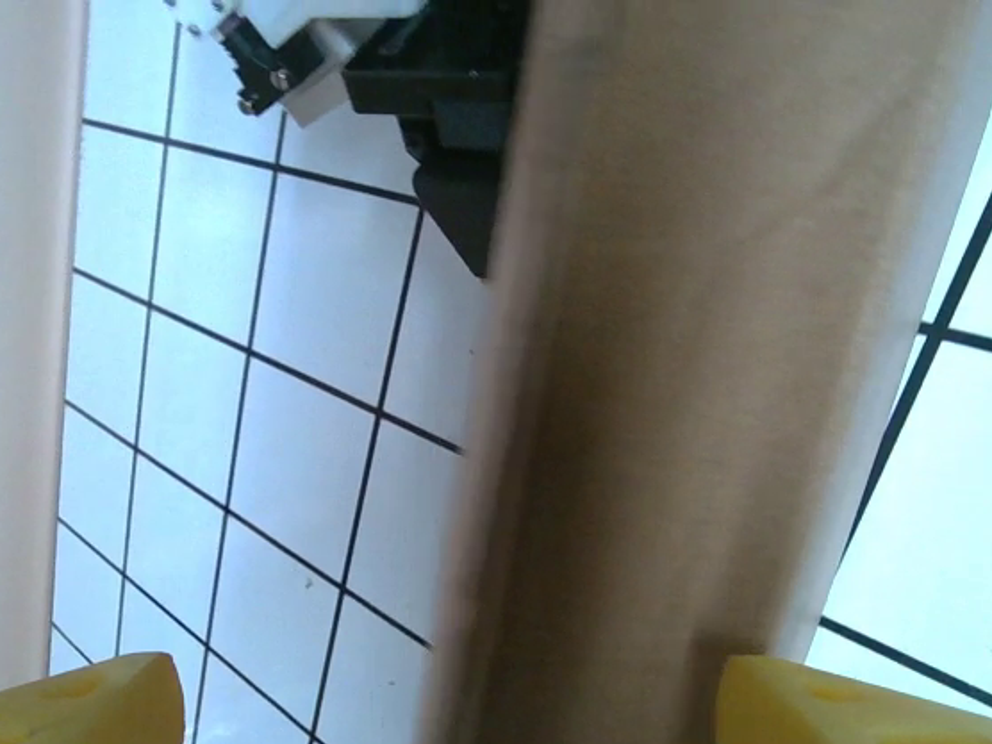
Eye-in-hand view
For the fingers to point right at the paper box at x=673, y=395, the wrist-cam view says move up.
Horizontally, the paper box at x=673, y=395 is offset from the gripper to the right.
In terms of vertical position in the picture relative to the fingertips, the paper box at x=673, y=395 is further up.
